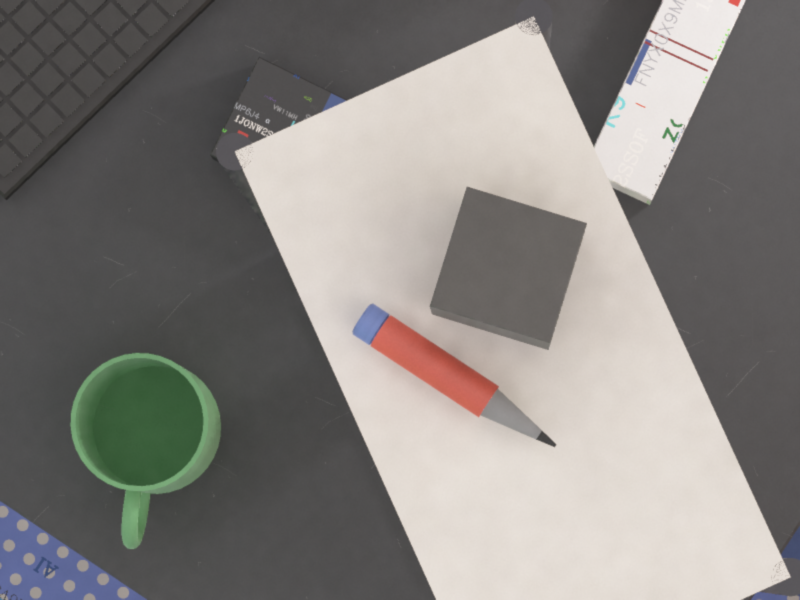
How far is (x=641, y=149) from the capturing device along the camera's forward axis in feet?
7.680

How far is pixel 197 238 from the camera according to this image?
2.379 m

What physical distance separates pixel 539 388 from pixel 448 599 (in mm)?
111

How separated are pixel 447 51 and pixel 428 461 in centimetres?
67.7

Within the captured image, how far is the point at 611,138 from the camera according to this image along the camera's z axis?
234.2cm

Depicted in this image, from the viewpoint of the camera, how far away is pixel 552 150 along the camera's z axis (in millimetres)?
1760

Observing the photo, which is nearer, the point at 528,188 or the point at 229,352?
the point at 528,188

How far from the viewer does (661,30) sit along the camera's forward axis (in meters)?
2.346

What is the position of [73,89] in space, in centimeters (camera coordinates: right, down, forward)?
(-21.4, -13.8, 237.1)

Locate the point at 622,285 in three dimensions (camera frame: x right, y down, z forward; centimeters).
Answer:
(10.8, -0.7, 175.4)

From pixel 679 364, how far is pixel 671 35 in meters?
0.630

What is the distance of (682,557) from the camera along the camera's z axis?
1.744 m

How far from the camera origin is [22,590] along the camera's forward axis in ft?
10.237

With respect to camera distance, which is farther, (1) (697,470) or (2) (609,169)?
(2) (609,169)

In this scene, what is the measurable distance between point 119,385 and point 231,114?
0.192 m

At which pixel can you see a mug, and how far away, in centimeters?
(144,431), 236.7 centimeters

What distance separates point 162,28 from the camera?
2.375 metres

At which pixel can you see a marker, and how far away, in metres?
(442,371), 1.736 metres
